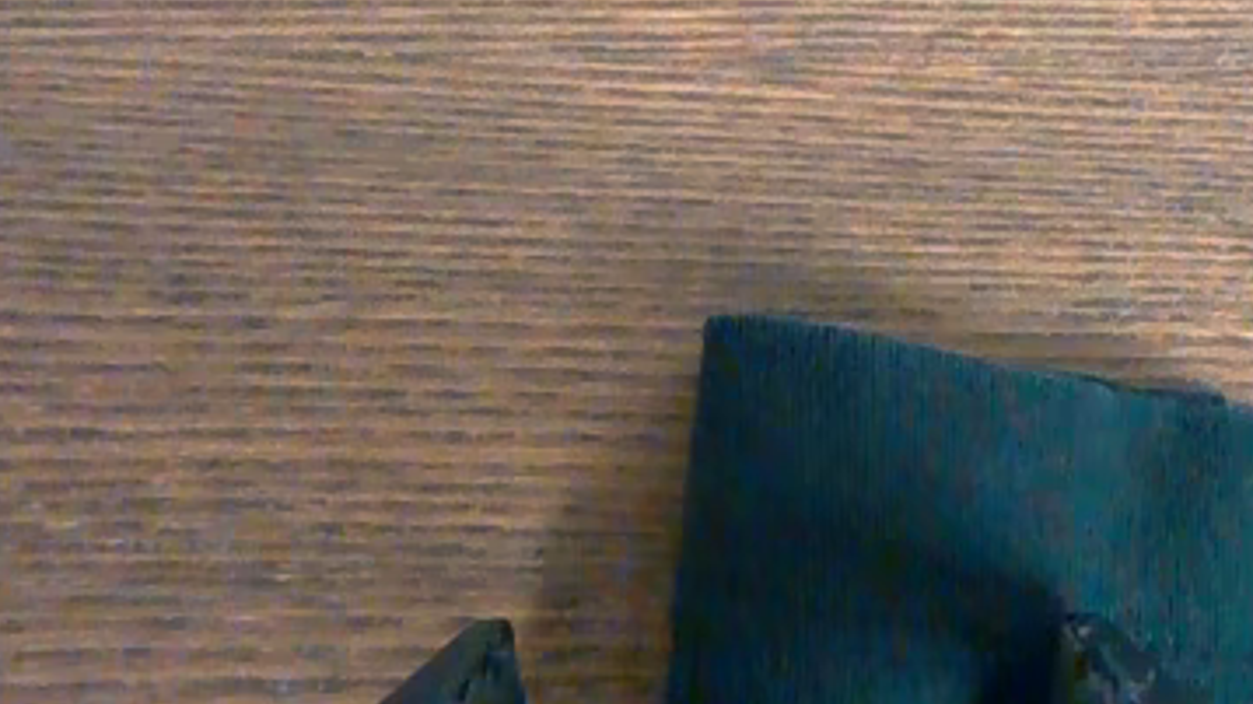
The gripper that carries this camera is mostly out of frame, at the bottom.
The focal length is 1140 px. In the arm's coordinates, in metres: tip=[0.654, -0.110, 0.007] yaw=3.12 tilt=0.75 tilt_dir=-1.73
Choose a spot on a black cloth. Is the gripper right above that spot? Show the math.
Black cloth: pixel (1006, 625)
Where the gripper would land: (780, 675)
Error right in the image ≈ 0.020 m
Error up in the image ≈ 0.003 m
Image right, in the arm's axes = (cos(yaw), sin(yaw)) = (cos(3.12), sin(3.12)) = (-1.000, 0.022)
Image up, in the arm's axes = (-sin(yaw), cos(yaw)) = (-0.022, -1.000)
Move = error right × image right + error up × image up = 0.020 × (-1.000, 0.022) + 0.003 × (-0.022, -1.000) = (-0.020, -0.003) m
Goal = tip + move = (0.654, -0.110) + (-0.020, -0.003) = (0.634, -0.113) m
Length of the move = √((-0.020)² + (-0.003)²) = 0.02022 m
Lined up (within 0.02 m)? 0.02022 ≥ 0.02, so no
